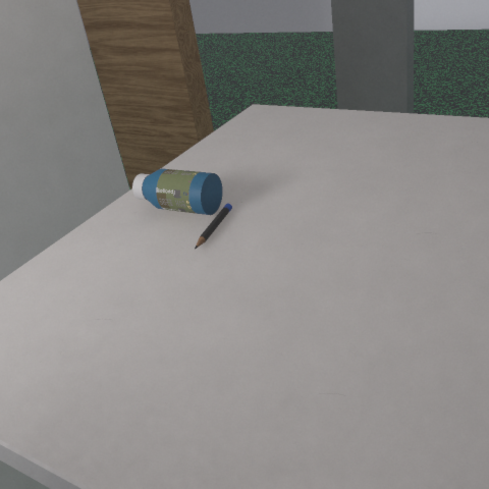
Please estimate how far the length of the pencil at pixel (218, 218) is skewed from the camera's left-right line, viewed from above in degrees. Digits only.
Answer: 68
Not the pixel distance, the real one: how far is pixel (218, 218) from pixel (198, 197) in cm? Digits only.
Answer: 3.1
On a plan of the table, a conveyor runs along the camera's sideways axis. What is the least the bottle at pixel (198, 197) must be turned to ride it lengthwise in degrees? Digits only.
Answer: 27
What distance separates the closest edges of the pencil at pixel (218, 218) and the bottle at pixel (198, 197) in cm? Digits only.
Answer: 0.9
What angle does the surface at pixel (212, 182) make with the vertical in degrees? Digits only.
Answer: 0
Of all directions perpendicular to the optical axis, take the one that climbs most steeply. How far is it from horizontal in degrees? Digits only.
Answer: 58
